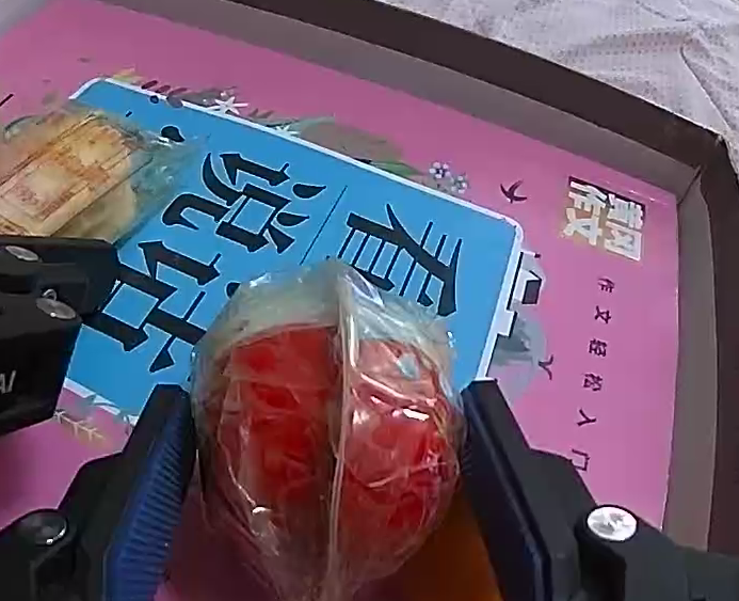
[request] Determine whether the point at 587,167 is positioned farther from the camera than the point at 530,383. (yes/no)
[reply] Yes.
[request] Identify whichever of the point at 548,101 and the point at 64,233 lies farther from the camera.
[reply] The point at 548,101.
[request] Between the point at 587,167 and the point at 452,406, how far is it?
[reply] 15.4 centimetres.
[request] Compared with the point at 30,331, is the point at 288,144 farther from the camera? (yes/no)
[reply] Yes.
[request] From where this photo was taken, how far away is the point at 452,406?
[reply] 11.2 centimetres.
